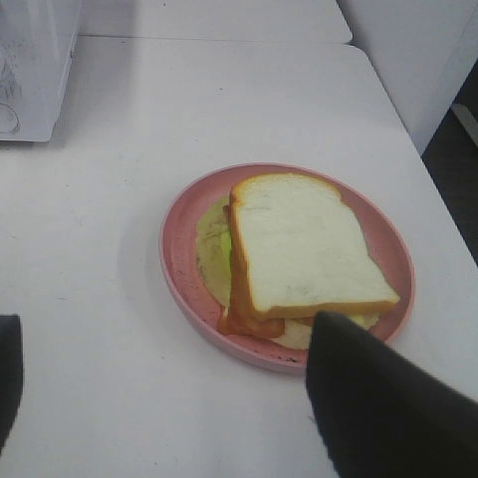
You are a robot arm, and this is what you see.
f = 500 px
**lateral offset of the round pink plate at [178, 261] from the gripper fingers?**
1.7 cm right

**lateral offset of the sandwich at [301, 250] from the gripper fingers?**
11.0 cm right

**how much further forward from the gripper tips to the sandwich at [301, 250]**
24.7 cm

